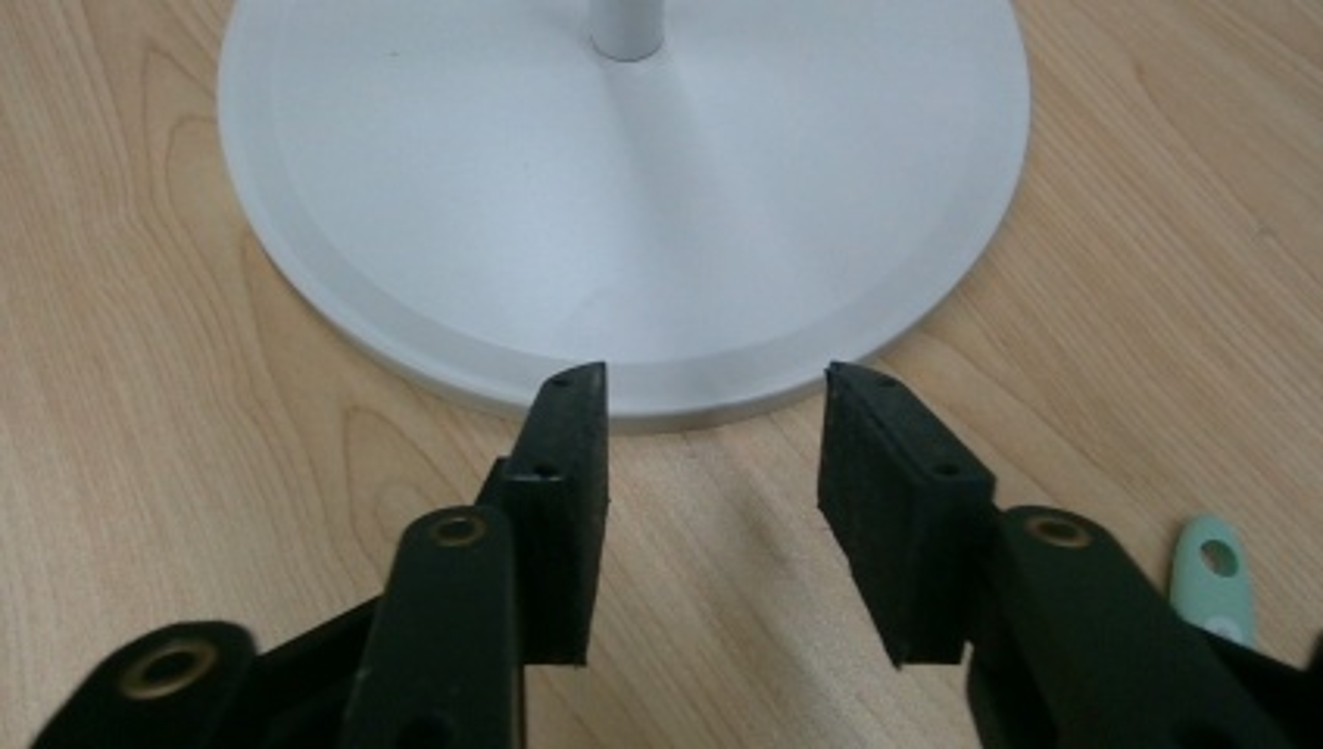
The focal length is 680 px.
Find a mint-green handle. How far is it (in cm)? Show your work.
Position in the image: (1209, 575)
Endpoints: (1171, 580), (1249, 580)
Apparent span = 1249 - 1171 = 78 px
Actual span ≈ 1.6 cm
Distance = focal length · actual span / apparent span = 680 · 1.6 / 78 = 13.9 cm
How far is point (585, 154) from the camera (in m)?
0.167
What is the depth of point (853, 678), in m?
0.135
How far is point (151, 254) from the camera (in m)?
0.164
